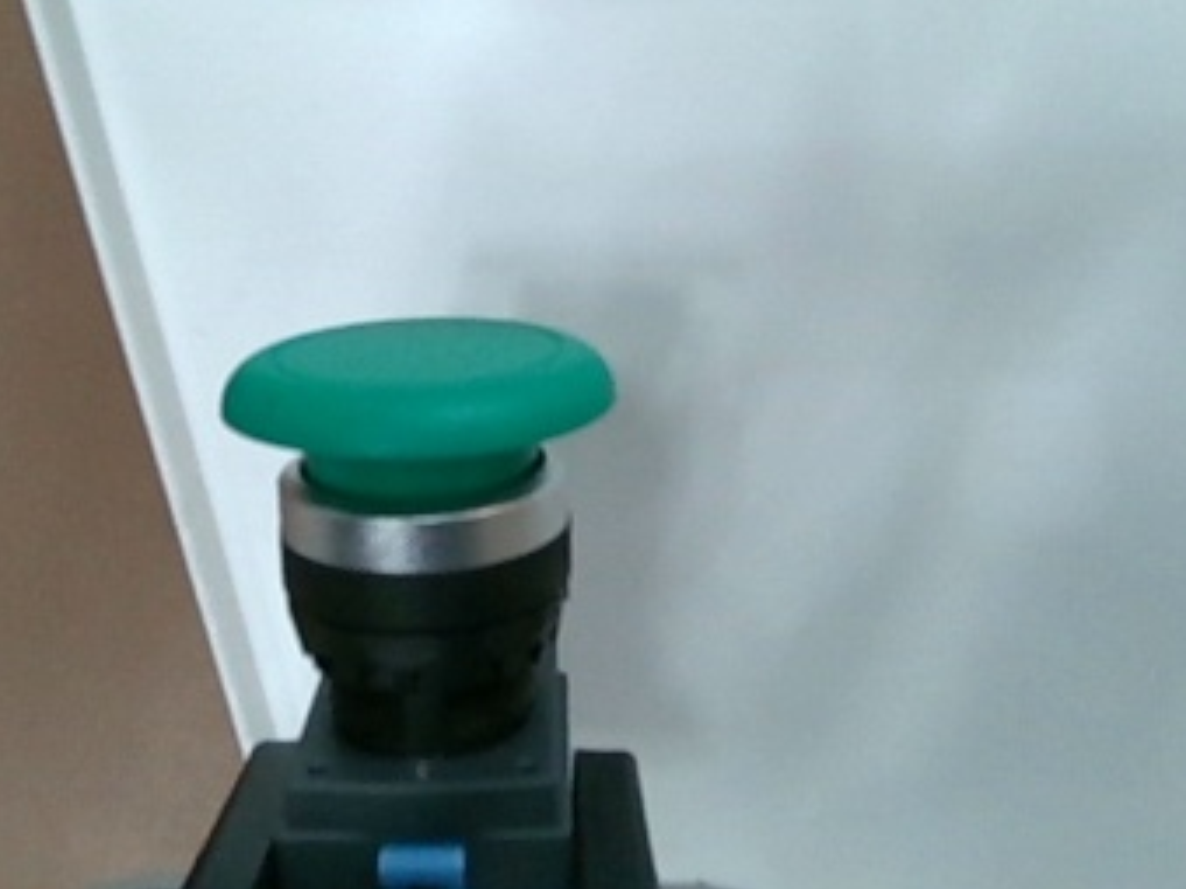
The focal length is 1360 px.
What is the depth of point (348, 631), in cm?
13.4
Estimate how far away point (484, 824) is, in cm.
13.2
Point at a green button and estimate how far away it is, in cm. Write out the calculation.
Location: (411, 418)
Endpoints: (225, 414), (599, 414)
Apparent size = 599 - 225 = 374 px
Physical size ≈ 3.8 cm
Distance = focal length · physical size / apparent size = 1360 · 3.8 / 374 = 13.8 cm
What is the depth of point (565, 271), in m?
0.249
